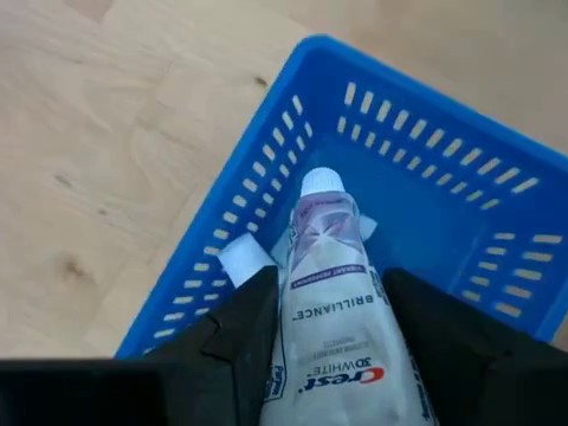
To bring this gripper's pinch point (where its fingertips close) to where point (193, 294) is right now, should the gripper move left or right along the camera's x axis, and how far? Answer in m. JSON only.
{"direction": "left", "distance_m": 0.047}

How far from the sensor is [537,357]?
5.8 cm

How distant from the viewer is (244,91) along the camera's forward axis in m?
0.196

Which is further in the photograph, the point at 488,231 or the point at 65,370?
the point at 488,231

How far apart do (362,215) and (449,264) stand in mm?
46

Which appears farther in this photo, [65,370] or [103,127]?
[103,127]

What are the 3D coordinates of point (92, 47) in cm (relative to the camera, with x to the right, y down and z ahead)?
(-10.0, -8.7, 20.5)

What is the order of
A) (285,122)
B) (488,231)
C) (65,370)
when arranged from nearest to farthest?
(65,370) → (285,122) → (488,231)

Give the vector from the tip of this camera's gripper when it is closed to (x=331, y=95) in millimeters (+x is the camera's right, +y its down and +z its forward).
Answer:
(7, -67, 47)

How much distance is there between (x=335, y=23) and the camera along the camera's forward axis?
0.649 ft

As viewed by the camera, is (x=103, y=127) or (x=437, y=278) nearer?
(x=437, y=278)

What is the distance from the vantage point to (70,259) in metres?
0.192

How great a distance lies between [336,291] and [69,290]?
0.518ft

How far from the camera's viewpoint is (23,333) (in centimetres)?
18.9

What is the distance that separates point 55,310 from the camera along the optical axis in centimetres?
18.9

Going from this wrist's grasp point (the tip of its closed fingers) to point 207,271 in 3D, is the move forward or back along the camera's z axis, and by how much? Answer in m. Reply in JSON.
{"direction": "forward", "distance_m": 0.042}

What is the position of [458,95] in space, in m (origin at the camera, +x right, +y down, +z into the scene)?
(0.086, -0.058, 0.189)

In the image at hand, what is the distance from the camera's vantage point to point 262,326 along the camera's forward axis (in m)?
0.078

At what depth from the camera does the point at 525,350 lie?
0.060 metres

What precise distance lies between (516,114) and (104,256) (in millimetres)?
213

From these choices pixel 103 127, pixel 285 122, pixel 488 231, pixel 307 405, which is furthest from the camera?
pixel 103 127

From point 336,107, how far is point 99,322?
150 millimetres

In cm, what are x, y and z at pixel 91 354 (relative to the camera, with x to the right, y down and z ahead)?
(-9.2, 6.8, 18.6)

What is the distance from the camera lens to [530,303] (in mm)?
131

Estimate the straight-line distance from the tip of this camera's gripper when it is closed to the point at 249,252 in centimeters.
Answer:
4.5

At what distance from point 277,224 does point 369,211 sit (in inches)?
1.75

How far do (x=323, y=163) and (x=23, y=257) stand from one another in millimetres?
156
